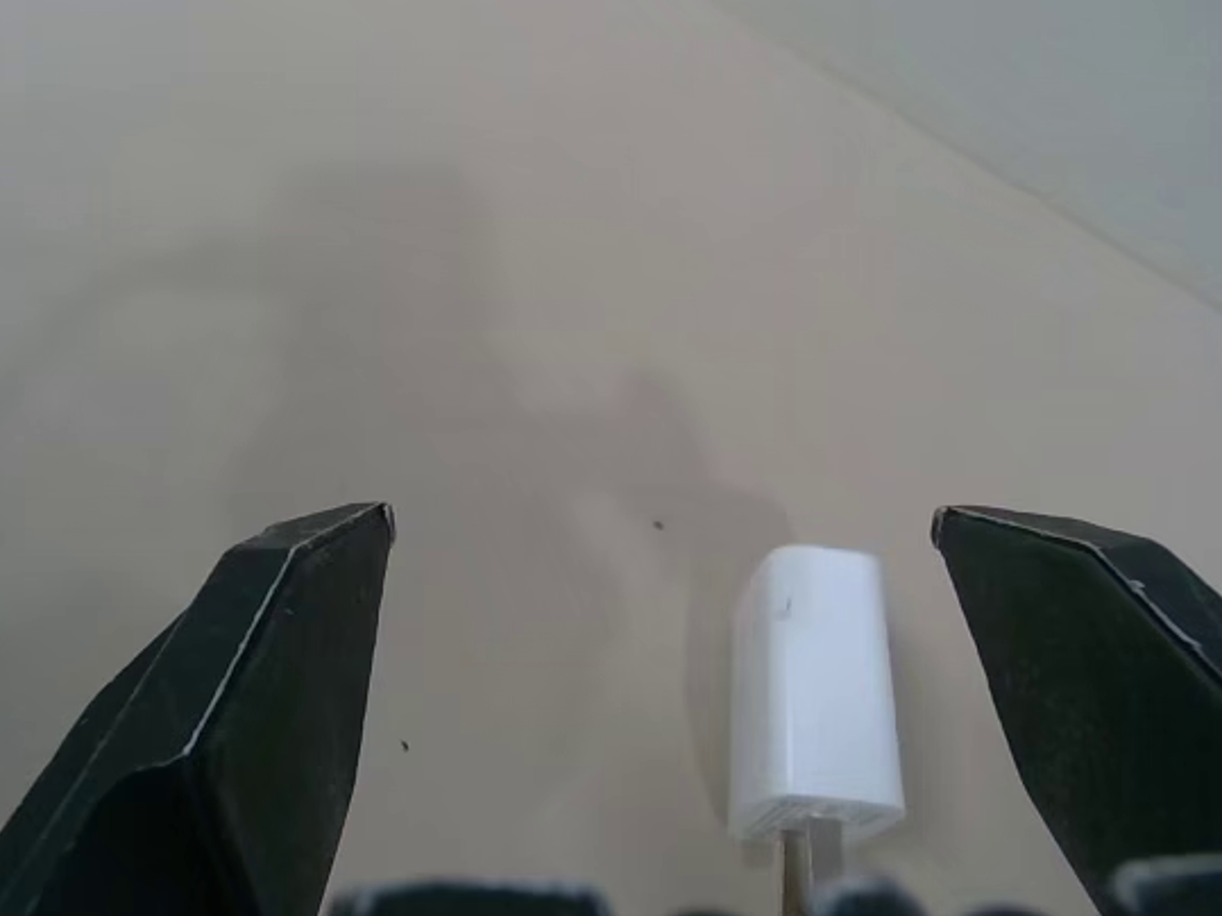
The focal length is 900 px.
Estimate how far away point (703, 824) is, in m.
0.165
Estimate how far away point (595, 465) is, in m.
0.215
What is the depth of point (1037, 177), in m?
0.328
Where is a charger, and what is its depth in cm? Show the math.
Location: (815, 692)
Edges: (817, 547), (817, 887)
Size in pixels = 887 - 547 = 340 px
Actual size ~ 6.3 cm
Distance from the camera = focal length * actual size / size in pixels = 900 * 6.3 / 340 = 16.7 cm
